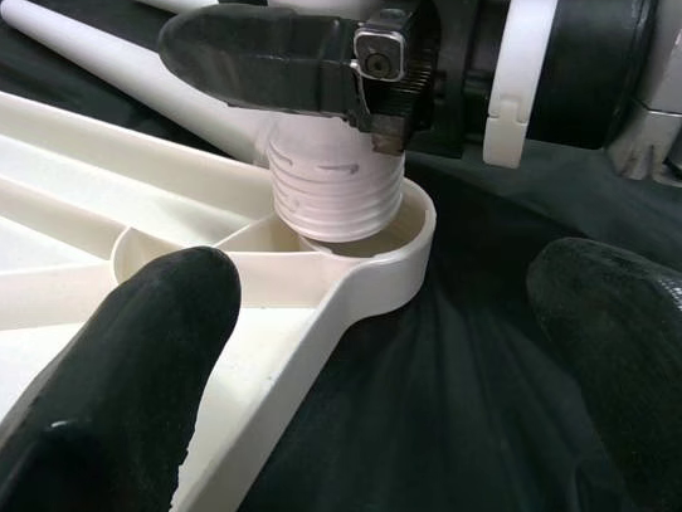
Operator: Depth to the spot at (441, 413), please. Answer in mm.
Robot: About 190 mm.
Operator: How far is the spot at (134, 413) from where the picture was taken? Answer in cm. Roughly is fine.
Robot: Approximately 6 cm.
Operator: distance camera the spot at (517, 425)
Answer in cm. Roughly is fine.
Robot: The spot at (517, 425) sits about 18 cm away.
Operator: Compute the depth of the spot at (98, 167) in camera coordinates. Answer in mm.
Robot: Depth: 266 mm.
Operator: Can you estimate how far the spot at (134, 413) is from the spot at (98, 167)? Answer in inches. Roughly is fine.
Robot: About 9 in.
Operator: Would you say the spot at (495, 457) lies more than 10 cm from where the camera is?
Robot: Yes
